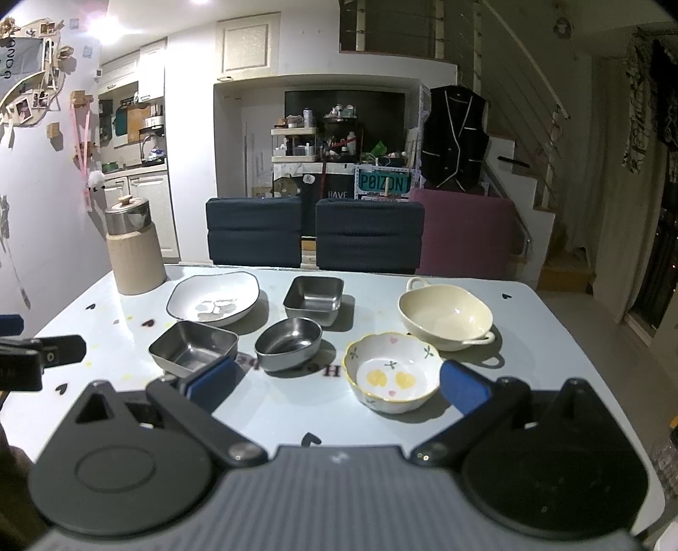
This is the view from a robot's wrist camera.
**Question:** Can you tell me whether the flowered bowl at pixel <391, 373> or point <172, 69> is closer to the camera?
**Answer:** the flowered bowl at pixel <391, 373>

**Question:** distance from camera to the plate at pixel <213, 299>?
**Answer:** 0.66 metres

**Question:** Quick sanity check: point <534, 173> more than 3 metres out from the camera? Yes or no?
**Answer:** no

**Question:** How far does point <529, 279> lie from the point of view of this shot?
**Answer:** 2.34 metres

**Question:** Tell me the distance between the flowered bowl at pixel <391, 373> and the plate at pixel <213, 299>.
**Answer:** 0.42 metres

**Question:** How far into the scene is point <207, 115>, counting from the camera?
**Answer:** 1.89 metres

**Question:** Point <534, 173> from point <172, 69>, distance?
**Answer:** 2.86 metres

